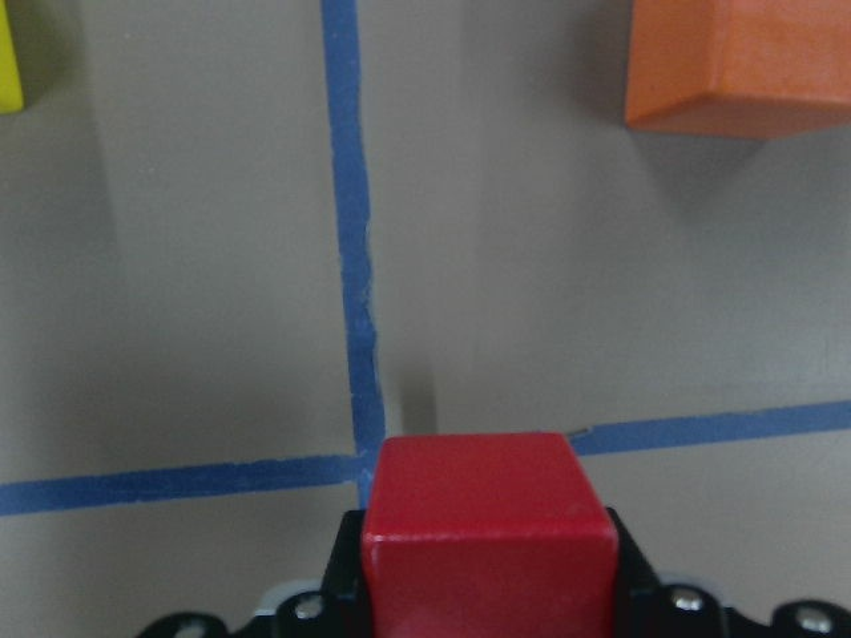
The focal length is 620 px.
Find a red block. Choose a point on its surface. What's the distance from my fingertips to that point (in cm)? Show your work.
Where the fingertips would meet: at (476, 542), depth ≈ 16.0 cm
Red block: at (492, 537), depth ≈ 12.6 cm
Ahead = object depth − fingertip depth = 12.6 − 16.0 = -3.4 cm
Right of the fingertips ≈ 0.1 cm
Down from the fingertips ≈ -1.3 cm
Distance = √(ahead² + right² + down²) = √((-3.4)² + 0.1² + (-1.3)²) = 3.6 cm
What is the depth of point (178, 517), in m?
0.186
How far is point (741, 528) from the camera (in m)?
0.207
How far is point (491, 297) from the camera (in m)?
0.187
